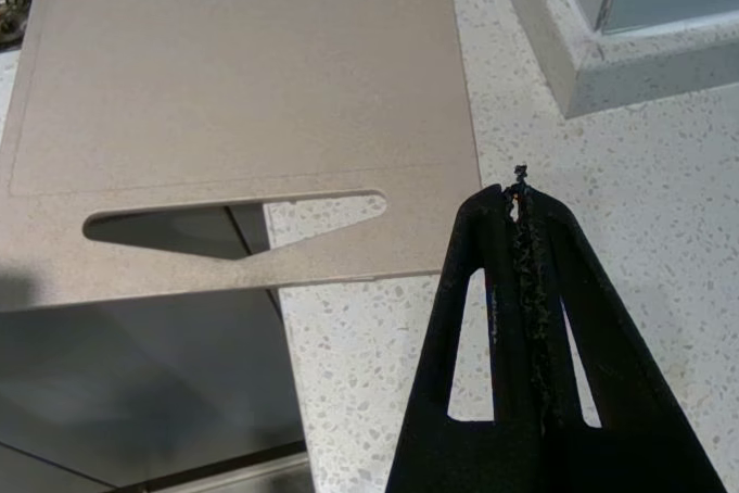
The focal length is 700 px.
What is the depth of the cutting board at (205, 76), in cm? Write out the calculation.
Physical size ≈ 25.0 cm
Edges: (16, 76), (462, 76)
Apparent size = 462 - 16 = 446 px
Distance = focal length × physical size / apparent size = 700 × 25.0 / 446 = 39.2 cm
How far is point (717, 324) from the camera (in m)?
0.328
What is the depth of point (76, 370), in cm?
59.2
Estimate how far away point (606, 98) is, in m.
0.383
